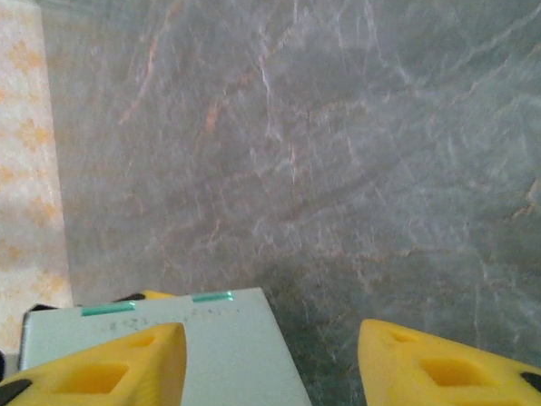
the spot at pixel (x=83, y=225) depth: 55.7 cm
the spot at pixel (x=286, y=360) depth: 15.7 cm
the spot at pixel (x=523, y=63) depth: 11.0 cm
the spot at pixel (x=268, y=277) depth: 21.6 cm
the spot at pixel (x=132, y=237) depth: 39.1 cm
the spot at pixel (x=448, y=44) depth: 12.6 cm
